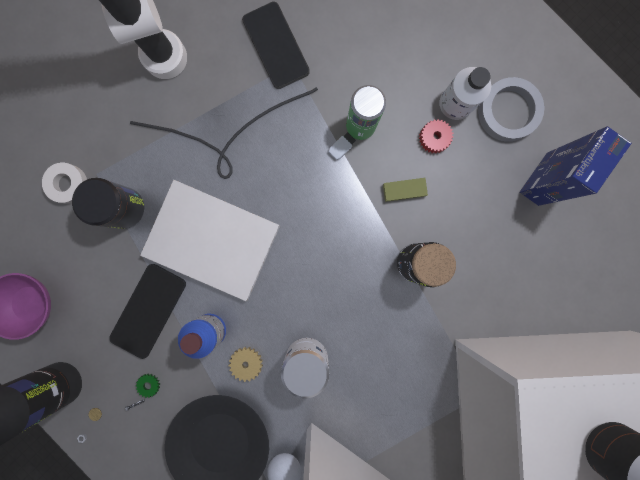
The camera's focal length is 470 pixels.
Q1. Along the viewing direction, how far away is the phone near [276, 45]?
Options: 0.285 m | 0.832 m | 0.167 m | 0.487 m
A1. 0.832 m

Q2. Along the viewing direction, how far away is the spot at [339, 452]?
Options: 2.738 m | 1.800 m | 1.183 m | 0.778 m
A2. 0.778 m

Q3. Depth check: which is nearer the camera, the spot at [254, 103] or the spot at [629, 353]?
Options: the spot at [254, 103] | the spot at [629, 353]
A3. the spot at [629, 353]

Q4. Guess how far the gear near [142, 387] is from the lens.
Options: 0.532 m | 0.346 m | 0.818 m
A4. 0.818 m

